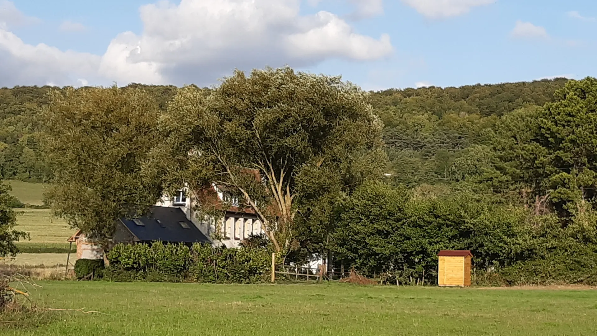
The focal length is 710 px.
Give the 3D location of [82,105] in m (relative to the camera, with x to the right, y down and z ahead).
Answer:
(-13.59, -3.96, 44.56)

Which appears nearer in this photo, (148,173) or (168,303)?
(168,303)

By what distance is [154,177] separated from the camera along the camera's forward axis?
1732 inches

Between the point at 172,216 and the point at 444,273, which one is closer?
the point at 444,273

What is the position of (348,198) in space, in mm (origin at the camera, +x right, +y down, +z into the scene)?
(3093, 1910, 44156)

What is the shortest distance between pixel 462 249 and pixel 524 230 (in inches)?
152

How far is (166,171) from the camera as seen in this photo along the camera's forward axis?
4412cm

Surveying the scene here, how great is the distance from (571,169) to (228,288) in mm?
33043

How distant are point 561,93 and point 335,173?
79.0 ft

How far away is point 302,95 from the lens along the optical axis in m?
42.5

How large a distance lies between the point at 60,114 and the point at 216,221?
1202cm

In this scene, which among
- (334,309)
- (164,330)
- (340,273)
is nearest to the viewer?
(164,330)

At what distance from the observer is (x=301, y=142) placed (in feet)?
142

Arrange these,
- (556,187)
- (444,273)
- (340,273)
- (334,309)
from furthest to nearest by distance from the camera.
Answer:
1. (556,187)
2. (340,273)
3. (444,273)
4. (334,309)

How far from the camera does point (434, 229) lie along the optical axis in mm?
43000

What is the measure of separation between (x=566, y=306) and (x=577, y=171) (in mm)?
33762

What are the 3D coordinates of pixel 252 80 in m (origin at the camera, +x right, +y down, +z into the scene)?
(-2.79, -5.38, 43.41)

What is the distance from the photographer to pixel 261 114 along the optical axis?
4219 cm

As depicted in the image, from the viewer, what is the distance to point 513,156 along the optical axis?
62812 mm

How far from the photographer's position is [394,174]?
224ft

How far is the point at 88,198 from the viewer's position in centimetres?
4419

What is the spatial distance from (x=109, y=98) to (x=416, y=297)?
24.9 metres
